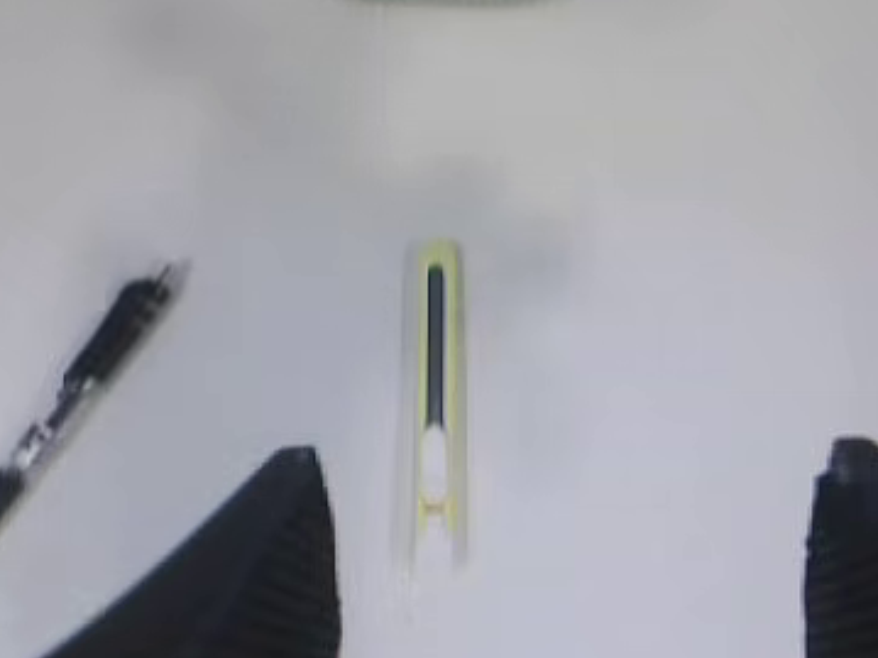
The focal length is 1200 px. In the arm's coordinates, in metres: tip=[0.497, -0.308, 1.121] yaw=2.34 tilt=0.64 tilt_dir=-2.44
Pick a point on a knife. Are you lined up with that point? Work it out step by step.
Knife: pixel (434, 404)
Where the gripper would land if lowered vertically: (505, 480)
Gap right in the picture ≈ -0.027 m
Gap up in the picture ≈ 0.029 m
Picture right, in the arm's axes = (cos(yaw), sin(yaw)) = (cos(2.34), sin(2.34)) = (-0.696, 0.718)
Picture up, in the arm's axes = (-sin(yaw), cos(yaw)) = (-0.718, -0.696)
Move = gap right × picture right + gap up × picture up = -0.027 × (-0.696, 0.718) + 0.029 × (-0.718, -0.696) = (-0.002, -0.040) m
Goal = tip + move = (0.497, -0.308) + (-0.002, -0.040) = (0.495, -0.348) m
Distance to move = √((-0.002)² + (-0.040)²) = 0.040 m
Lined up (within 0.02 m)? 0.040 ≥ 0.02, so no
